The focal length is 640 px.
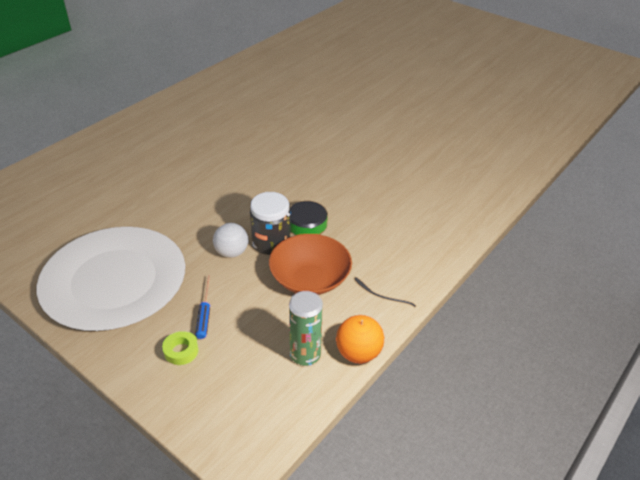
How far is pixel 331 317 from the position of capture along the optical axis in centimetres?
114.2

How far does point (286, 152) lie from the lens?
1517 millimetres

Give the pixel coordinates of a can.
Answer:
(308, 218)

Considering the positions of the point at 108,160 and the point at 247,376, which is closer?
the point at 247,376

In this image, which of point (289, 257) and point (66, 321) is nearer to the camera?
point (66, 321)

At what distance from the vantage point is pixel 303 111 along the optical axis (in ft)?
5.425

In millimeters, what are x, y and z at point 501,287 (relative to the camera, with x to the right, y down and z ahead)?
(676, 177, 2370)

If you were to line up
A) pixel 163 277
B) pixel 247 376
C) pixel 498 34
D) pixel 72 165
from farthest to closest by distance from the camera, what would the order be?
1. pixel 498 34
2. pixel 72 165
3. pixel 163 277
4. pixel 247 376

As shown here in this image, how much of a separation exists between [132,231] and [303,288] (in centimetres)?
37.6

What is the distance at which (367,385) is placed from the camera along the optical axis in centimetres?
105.4

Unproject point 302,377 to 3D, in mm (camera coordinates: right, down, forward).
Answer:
(-29, 226, 1047)

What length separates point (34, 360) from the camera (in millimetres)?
2092

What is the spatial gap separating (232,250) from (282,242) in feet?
0.316

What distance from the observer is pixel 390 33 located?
2.002 meters

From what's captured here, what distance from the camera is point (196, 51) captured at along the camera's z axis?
3722 millimetres

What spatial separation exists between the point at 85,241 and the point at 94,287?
125 millimetres

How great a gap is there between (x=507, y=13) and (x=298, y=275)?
3.598 metres

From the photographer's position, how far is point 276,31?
3.936 meters
